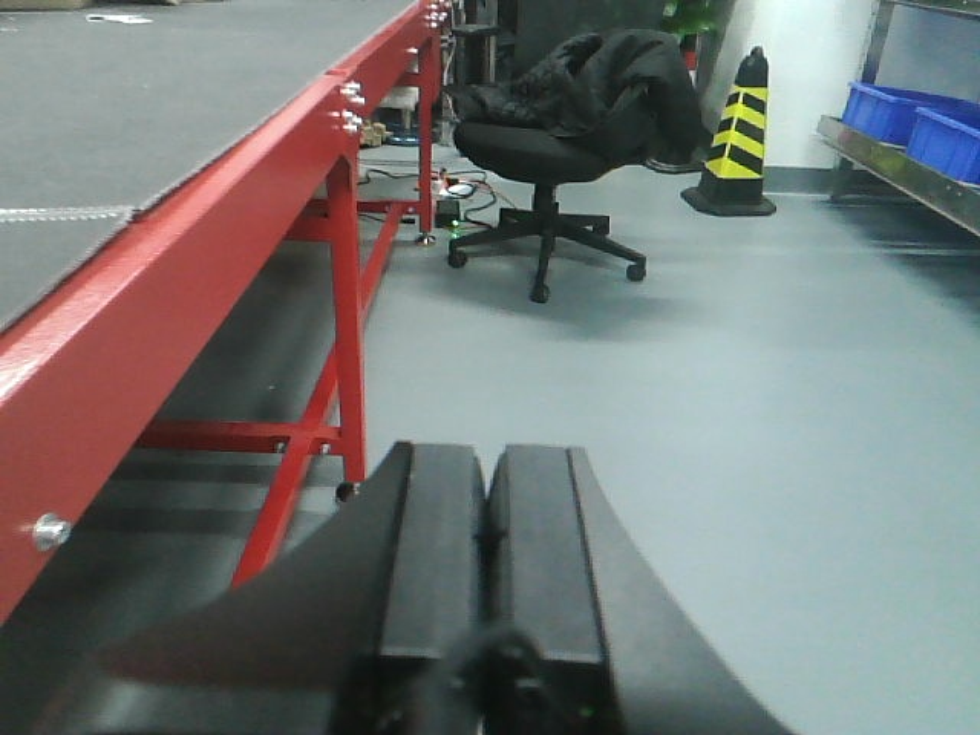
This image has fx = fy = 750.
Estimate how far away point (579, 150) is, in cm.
205.2
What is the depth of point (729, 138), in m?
2.84
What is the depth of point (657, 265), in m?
2.52
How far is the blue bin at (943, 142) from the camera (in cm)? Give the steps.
Real size ≈ 18.7 cm
Edge pixels: (943, 111), (943, 172)
Size in the image = 172 − 111 = 61 px
Depth = focal length × real size ÷ size in the image = 750 × 18.7 ÷ 61 = 229.9 cm
